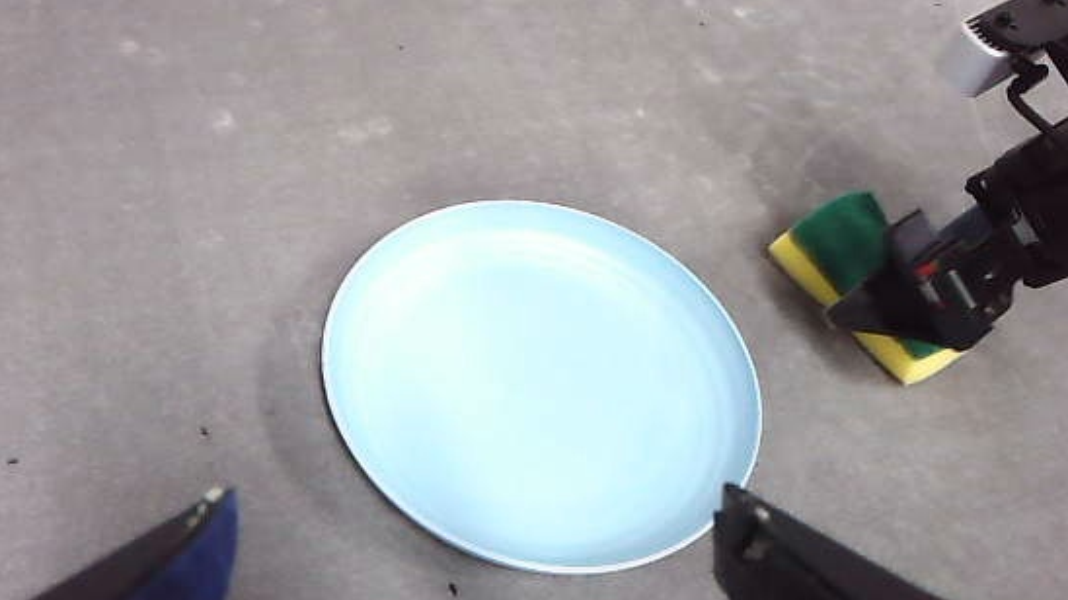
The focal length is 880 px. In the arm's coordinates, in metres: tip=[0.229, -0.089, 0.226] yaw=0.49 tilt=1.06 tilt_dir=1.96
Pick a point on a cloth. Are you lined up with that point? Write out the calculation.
Cloth: pixel (850, 242)
Going straight down, the gripper lands: below the picture
Error right in the picture ≈ 0.225 m
Error up in the picture ≈ 0.265 m
Picture right, in the arm's axes = (cos(yaw), sin(yaw)) = (cos(0.49), sin(0.49)) = (0.882, 0.471)
Picture up, in the arm's axes = (-sin(yaw), cos(yaw)) = (-0.471, 0.882)
Move = error right × picture right + error up × picture up = 0.225 × (0.882, 0.471) + 0.265 × (-0.471, 0.882) = (0.074, 0.340) m
Target = tip + move = (0.229, -0.089) + (0.074, 0.340) = (0.303, 0.251) m
Distance to move = √(0.074² + 0.340²) = 0.348 m
Lined up (within 0.02 m)? 0.348 ≥ 0.02, so no
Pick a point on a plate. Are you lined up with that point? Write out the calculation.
Plate: pixel (540, 380)
Going straight down, the gripper lands: below the picture
Error right in the picture ≈ 0.065 m
Error up in the picture ≈ 0.186 m
Picture right, in the arm's axes = (cos(yaw), sin(yaw)) = (cos(0.49), sin(0.49)) = (0.882, 0.471)
Picture up, in the arm's axes = (-sin(yaw), cos(yaw)) = (-0.471, 0.882)
Move = error right × picture right + error up × picture up = 0.065 × (0.882, 0.471) + 0.186 × (-0.471, 0.882) = (-0.030, 0.195) m
Target = tip + move = (0.229, -0.089) + (-0.030, 0.195) = (0.199, 0.106) m
Distance to move = √((-0.030)² + 0.195²) = 0.197 m
Lined up (within 0.02 m)? 0.197 ≥ 0.02, so no
